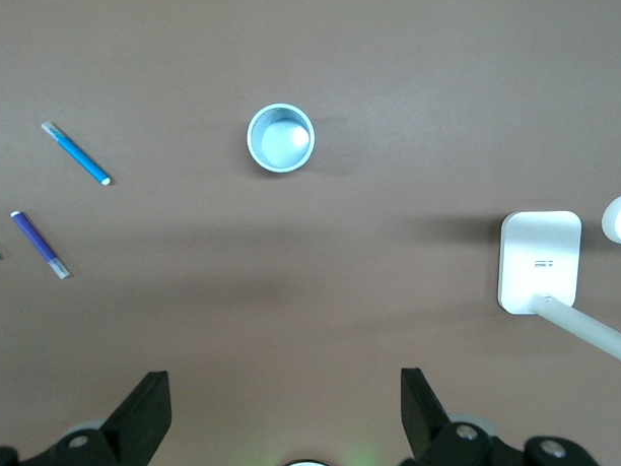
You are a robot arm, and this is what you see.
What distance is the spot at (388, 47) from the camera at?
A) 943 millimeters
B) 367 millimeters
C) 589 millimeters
C

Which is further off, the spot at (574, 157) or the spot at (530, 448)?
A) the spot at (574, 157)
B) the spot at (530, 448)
A

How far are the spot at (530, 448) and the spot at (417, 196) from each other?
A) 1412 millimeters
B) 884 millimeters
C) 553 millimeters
C

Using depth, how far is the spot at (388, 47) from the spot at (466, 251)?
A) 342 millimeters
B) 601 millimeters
A

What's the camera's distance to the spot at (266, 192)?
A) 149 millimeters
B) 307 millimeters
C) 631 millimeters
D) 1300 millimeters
C

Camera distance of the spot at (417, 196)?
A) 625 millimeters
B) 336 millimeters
A

